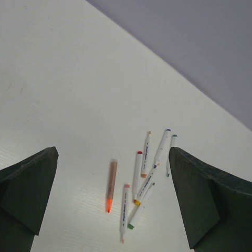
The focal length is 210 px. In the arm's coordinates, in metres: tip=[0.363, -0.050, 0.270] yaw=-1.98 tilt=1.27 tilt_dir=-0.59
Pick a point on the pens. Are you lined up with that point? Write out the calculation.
Pens: at (142, 175)
Where the gripper would land if lowered straight down: (46, 180)
Error right in the image ≈ 0.205 m
Error up in the image ≈ 0.018 m
Image right, in the arm's axes = (cos(yaw), sin(yaw)) = (cos(-1.98), sin(-1.98)) = (-0.398, -0.917)
Image up, in the arm's axes = (-sin(yaw), cos(yaw)) = (0.917, -0.398)
Move = error right × image right + error up × image up = 0.205 × (-0.398, -0.917) + 0.018 × (0.917, -0.398) = (-0.065, -0.195) m
Goal = tip + move = (0.363, -0.050) + (-0.065, -0.195) = (0.298, -0.245) m
Distance to move = √((-0.065)² + (-0.195)²) = 0.206 m
Lined up (within 0.02 m)? 0.206 ≥ 0.02, so no
